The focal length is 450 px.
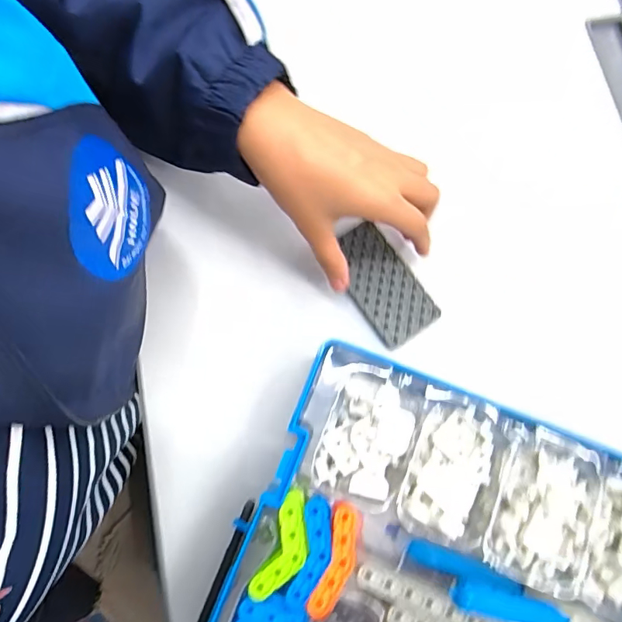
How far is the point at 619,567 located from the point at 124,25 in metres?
0.428

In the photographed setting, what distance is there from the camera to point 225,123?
0.831 ft

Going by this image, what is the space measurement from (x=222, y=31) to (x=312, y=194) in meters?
0.106

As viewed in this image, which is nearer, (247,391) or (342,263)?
(342,263)

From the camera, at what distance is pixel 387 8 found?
1.831 ft

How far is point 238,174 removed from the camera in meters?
0.291

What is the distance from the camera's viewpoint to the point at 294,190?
0.900ft

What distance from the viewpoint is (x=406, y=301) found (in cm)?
35.1

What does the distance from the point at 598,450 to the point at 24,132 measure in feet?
1.125

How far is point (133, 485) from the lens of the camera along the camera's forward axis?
44.0 centimetres

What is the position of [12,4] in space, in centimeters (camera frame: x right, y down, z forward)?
(-10.5, -10.8, 15.8)

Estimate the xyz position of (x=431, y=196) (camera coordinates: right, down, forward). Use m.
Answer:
(0.085, -0.081, 0.315)

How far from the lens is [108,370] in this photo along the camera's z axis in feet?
0.825

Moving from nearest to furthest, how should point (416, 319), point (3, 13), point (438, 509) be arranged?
point (3, 13) < point (438, 509) < point (416, 319)

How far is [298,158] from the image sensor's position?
260 mm

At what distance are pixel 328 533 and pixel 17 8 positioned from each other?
0.287 m

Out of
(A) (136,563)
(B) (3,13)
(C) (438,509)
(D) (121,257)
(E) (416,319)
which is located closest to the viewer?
(B) (3,13)

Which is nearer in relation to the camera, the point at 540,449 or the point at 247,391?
the point at 540,449

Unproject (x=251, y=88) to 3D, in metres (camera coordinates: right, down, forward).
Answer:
(-0.033, -0.123, 0.248)

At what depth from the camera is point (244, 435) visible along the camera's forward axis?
13.60 inches

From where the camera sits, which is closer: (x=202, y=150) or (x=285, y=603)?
(x=285, y=603)

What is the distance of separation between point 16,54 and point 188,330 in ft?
0.733

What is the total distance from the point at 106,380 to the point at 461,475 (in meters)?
0.217
